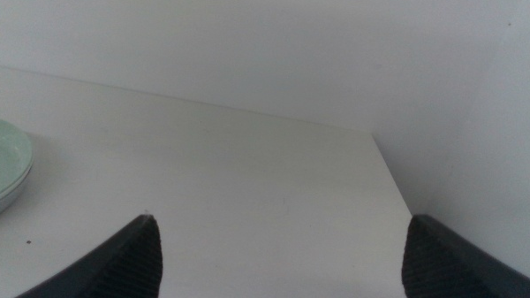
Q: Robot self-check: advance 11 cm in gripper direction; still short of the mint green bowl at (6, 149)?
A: yes
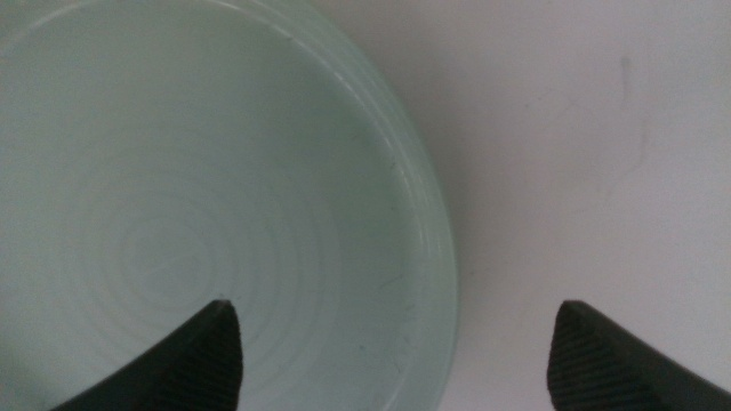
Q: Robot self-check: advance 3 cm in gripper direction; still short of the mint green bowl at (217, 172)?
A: yes
